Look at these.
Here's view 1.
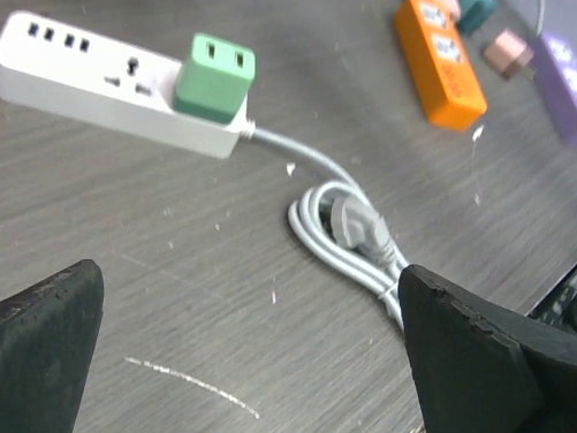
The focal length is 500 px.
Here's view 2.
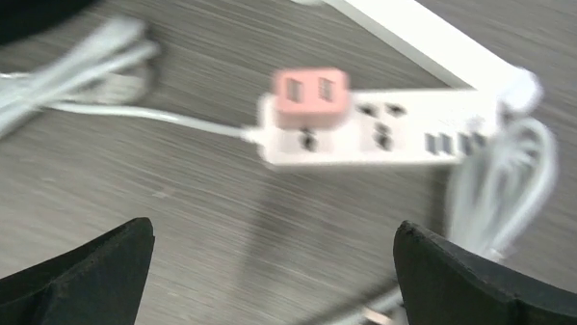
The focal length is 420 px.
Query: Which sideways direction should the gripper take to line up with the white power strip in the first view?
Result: Left.
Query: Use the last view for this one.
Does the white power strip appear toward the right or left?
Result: Right.
